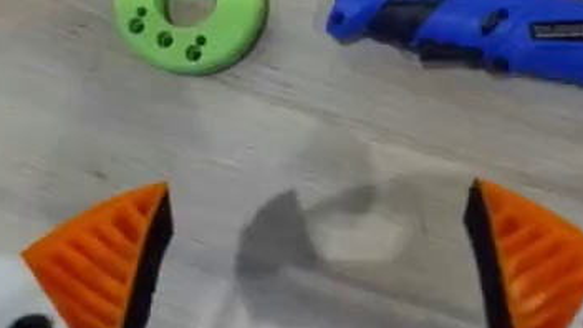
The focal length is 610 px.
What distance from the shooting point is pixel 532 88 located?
359 mm

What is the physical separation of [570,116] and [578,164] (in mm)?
29

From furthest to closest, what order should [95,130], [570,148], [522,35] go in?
[95,130], [570,148], [522,35]

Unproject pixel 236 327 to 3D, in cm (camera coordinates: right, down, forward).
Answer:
(-3.4, 10.0, 36.9)

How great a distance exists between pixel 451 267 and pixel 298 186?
0.10 m

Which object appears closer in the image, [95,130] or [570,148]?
[570,148]

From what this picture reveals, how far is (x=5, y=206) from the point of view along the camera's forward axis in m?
0.39

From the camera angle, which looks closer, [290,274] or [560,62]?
[560,62]

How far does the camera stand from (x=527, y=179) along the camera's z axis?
357 mm

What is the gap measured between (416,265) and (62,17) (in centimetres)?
27.0

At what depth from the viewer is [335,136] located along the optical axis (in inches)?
14.51

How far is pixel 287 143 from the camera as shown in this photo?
371mm

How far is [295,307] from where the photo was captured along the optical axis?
36.6 cm

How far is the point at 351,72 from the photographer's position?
369mm

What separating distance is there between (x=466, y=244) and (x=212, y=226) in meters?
0.15

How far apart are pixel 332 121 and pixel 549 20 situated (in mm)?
132

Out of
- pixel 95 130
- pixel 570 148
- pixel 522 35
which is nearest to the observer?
pixel 522 35

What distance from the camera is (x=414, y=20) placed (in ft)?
1.10

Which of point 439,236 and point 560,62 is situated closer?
point 560,62

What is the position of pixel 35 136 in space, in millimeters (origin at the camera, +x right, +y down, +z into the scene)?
(-162, -17, 387)

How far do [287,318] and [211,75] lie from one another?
15.7 cm

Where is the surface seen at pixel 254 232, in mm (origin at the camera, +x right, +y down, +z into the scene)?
(-23, 42, 371)

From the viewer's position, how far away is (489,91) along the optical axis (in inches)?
14.21
